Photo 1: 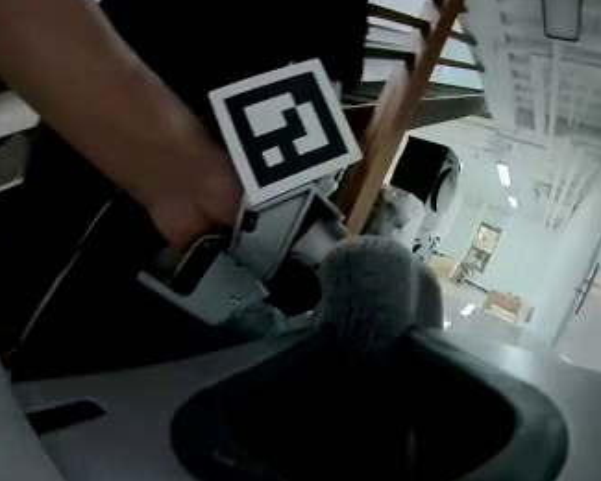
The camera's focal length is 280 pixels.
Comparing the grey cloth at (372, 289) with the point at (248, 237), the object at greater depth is the point at (248, 237).
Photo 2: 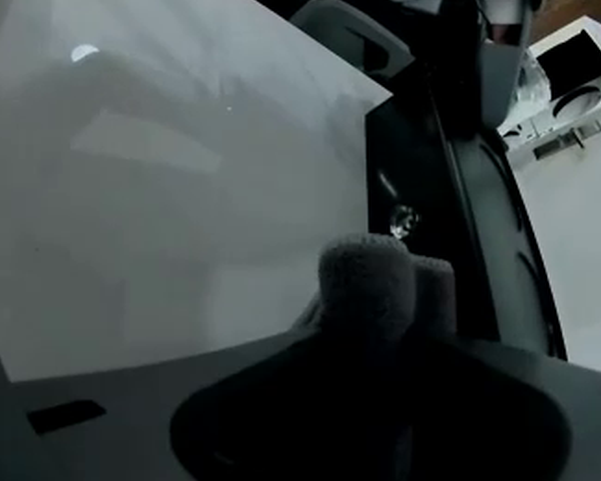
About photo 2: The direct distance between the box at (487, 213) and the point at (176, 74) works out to 199 mm.
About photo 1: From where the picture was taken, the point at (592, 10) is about 695 mm away.
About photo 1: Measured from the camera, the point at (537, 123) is 1966 mm away.
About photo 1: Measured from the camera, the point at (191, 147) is 160 mm away.
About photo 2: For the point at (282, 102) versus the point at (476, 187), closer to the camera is the point at (476, 187).
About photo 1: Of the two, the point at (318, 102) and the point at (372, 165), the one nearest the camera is the point at (318, 102).
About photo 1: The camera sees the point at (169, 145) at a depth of 158 mm.
